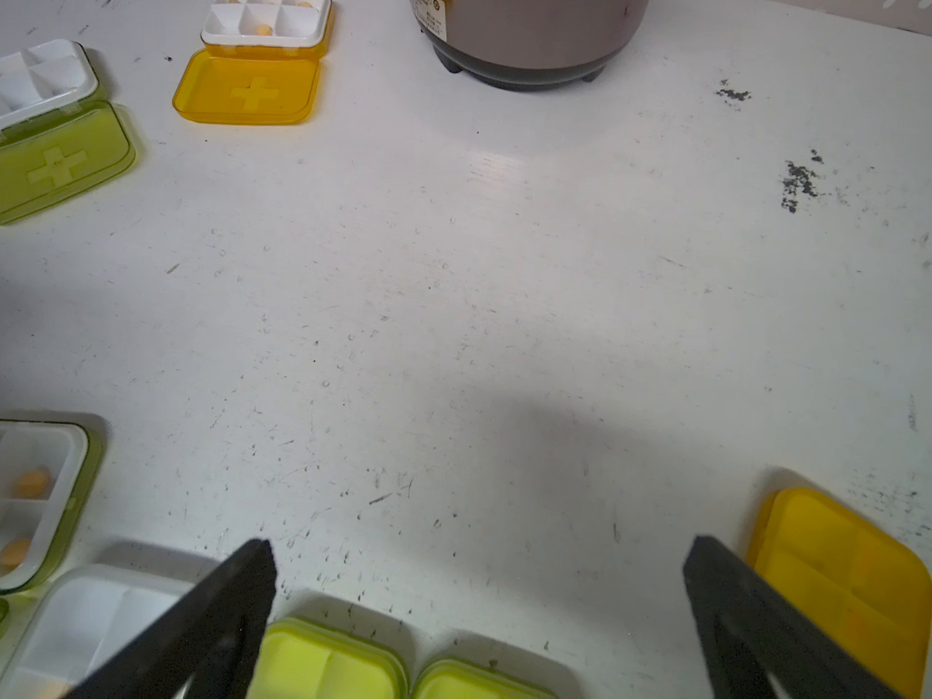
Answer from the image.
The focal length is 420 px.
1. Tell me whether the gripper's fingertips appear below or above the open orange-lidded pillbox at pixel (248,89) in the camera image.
The gripper's fingertips appear below the open orange-lidded pillbox at pixel (248,89) in the camera image.
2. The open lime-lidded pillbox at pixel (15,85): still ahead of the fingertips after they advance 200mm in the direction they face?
yes
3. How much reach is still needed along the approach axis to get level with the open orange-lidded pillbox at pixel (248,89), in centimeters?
30.3cm more.
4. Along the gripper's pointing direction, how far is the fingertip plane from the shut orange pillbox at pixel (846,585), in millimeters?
It's 59mm.
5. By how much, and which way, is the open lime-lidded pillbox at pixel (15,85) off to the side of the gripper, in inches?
It comes to 13.2in left.
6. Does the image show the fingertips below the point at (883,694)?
No.
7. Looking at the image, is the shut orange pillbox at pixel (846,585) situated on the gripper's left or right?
The answer is right.
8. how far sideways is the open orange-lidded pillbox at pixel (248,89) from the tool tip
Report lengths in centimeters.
18.4cm left, approximately.
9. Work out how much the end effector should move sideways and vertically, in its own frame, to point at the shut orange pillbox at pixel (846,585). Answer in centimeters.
Shift 16.4cm right and 9.7cm down.
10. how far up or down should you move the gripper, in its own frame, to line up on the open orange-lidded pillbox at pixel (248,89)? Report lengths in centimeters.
Move the gripper 9.2cm up.
